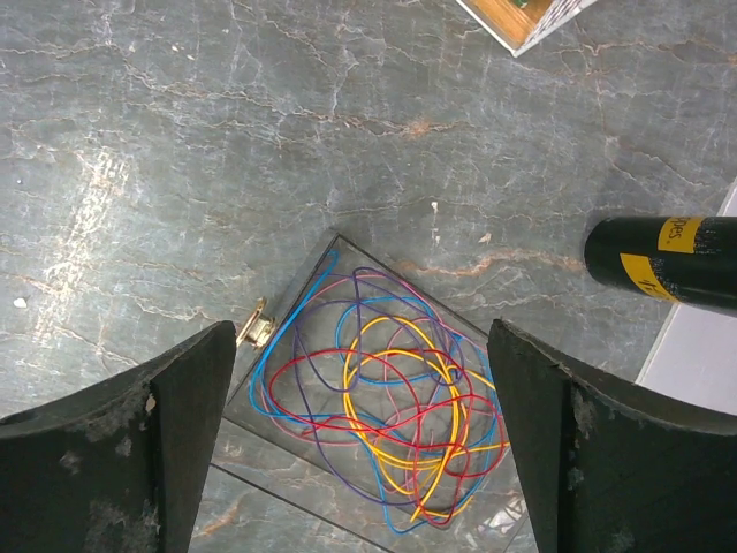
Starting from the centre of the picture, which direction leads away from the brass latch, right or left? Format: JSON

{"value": "right"}

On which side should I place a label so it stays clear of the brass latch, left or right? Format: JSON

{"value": "right"}

